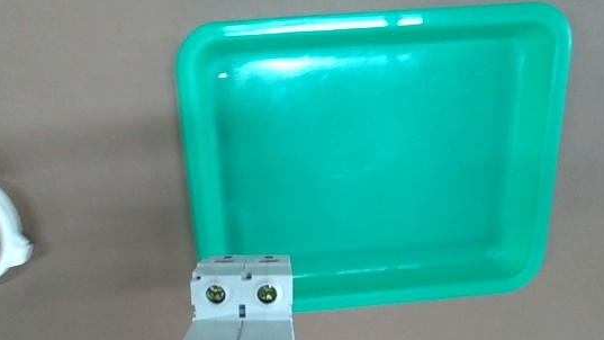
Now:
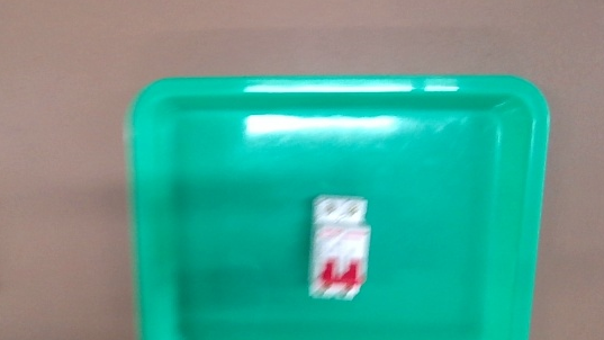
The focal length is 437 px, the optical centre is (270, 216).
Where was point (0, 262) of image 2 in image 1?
[45, 224]
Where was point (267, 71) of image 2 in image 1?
[303, 9]
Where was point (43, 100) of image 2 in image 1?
[73, 53]
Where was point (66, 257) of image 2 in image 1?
[113, 211]
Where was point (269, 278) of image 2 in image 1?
[313, 213]
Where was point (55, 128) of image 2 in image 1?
[89, 82]
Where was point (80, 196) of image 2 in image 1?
[122, 150]
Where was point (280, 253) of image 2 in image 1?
[323, 189]
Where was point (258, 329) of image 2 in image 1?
[304, 261]
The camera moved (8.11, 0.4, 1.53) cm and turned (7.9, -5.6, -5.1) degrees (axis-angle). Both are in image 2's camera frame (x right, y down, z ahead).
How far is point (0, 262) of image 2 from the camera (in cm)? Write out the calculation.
In image 1: (45, 224)
Lens distortion: small
With the camera's turn undone = (45, 224) rotated by (-7.9, 5.6, 5.1) degrees = (92, 265)
Disparity in x = 92 - 0 = 92 px
Pixels from centre = 92 - 270 = -178 px
Depth = (focal length * move right - pixels from centre * move ahead) / disparity = (437 * 8.11 - (-178) * 1.53) / 92 = (3544.07 - (-272.34)) / 92 = 3816.41 / 92 = 41.5 cm
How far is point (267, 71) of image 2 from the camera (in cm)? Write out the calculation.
In image 1: (303, 9)
Lens distortion: small
With the camera's turn undone = (303, 9) rotated by (-7.9, 5.6, 5.1) degrees = (359, 82)
Disparity in x = 359 - 267 = 92 px
Pixels from centre = 359 - 270 = 89 px
Depth = (focal length * move right - pixels from centre * move ahead) / disparity = (437 * 8.11 - 89 * 1.53) / 92 = (3544.07 - 136.17) / 92 = 3407.9 / 92 = 37.0 cm
